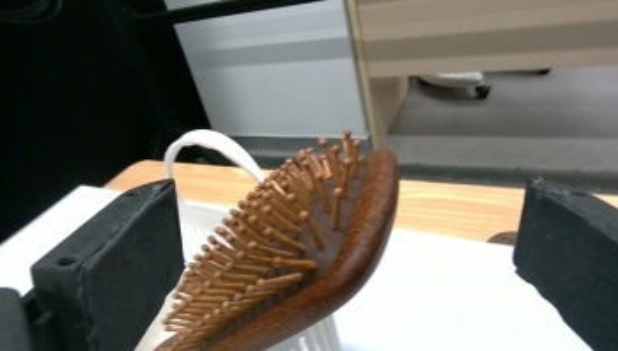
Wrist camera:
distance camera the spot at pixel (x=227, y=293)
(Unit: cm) 13.7
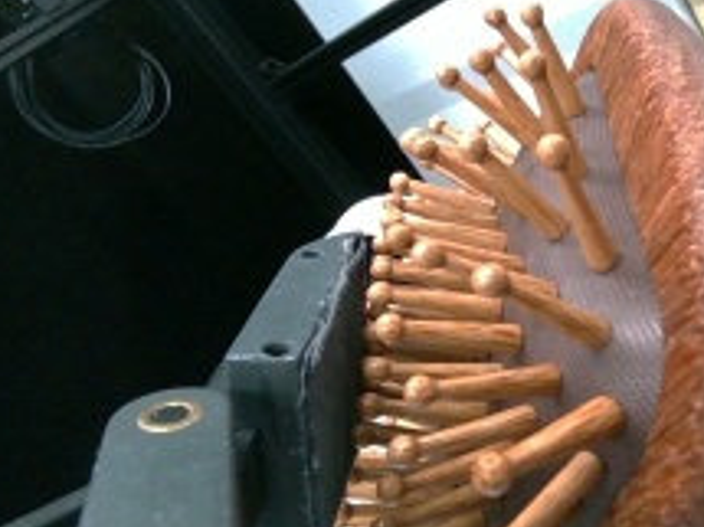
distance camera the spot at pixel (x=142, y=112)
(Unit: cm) 142.8
